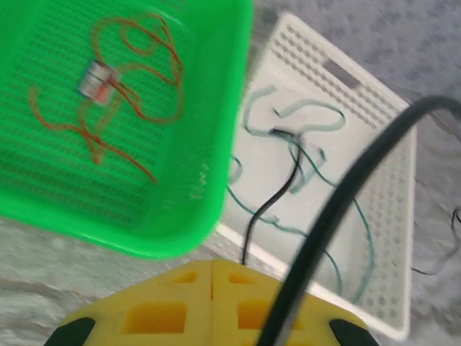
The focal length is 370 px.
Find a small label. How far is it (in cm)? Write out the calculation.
Position in the image: (99, 79)
Opposite edges: (85, 75), (112, 90)
Apparent span = sqrt((112 - 85)^2 + (90 - 75)^2) = 31 px
Real span ≈ 3.4 cm
Distance = focal length * real span / apparent span = 370 * 3.4 / 31 = 40.6 cm
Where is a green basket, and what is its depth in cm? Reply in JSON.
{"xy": [8, 27], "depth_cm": 37.3}
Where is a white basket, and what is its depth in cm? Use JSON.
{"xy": [302, 67], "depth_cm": 55.7}
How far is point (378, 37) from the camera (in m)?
0.633
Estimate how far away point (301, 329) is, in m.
0.061
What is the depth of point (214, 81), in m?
0.410
